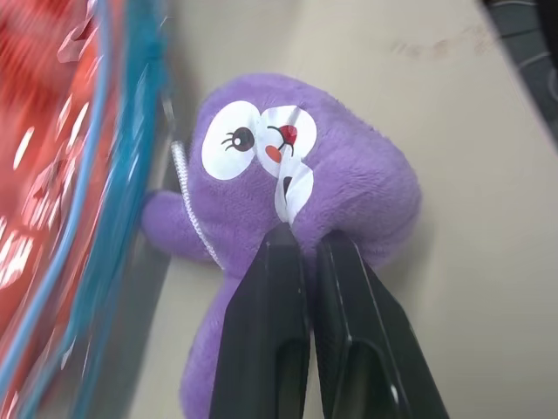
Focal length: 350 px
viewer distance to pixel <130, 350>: 153 millimeters
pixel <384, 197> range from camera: 89 millimeters
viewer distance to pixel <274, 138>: 105 millimeters
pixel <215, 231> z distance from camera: 115 millimeters
